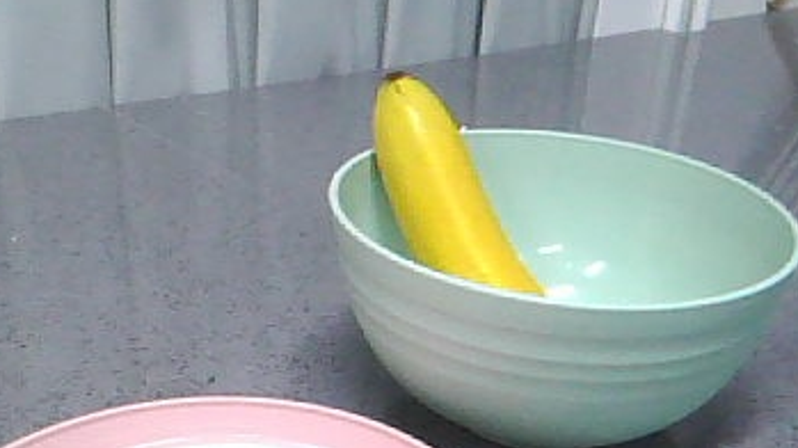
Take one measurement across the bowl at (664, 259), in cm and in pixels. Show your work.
Physical size ~ 16.3 cm
Opposite edges: (350, 291), (780, 291)
Size in the image = 780 - 350 = 430 px
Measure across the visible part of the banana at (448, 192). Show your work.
Physical size ~ 4.1 cm
Opposite edges: (398, 219), (479, 177)
Size in the image = sqrt((479 - 398)**2 + (219 - 177)**2) = 91 px
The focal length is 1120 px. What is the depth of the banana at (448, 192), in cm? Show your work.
Distance from the camera = focal length * physical size / size in the image = 1120 * 4.1 / 91 = 50.5 cm
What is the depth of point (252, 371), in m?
0.52
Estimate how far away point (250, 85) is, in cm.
93.2
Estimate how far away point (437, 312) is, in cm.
40.4
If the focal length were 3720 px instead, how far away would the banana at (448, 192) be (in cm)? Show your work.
Distance from the camera = focal length * physical size / size in the image = 3720 * 4.1 / 91 = 167.6 cm
